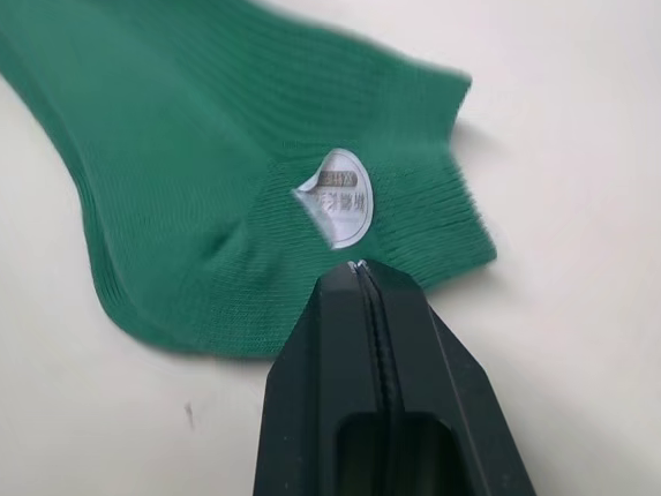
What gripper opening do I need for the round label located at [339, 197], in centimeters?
1.7 centimeters

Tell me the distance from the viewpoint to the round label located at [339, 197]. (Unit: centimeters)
11.5 centimeters

